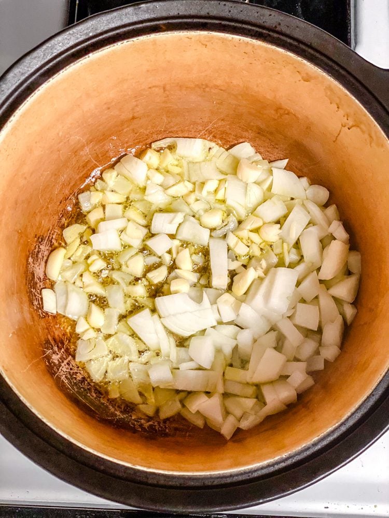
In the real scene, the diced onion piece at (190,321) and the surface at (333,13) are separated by 18.7 cm, point to point.
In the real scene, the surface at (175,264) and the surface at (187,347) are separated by 4.7 cm, point to point.
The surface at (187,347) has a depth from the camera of 30.2 cm.
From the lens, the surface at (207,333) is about 29.9 cm away.
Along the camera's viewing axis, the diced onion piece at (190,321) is 29.7 cm out.
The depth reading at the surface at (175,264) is 31.4 cm.
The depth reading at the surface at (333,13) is 31.1 cm.
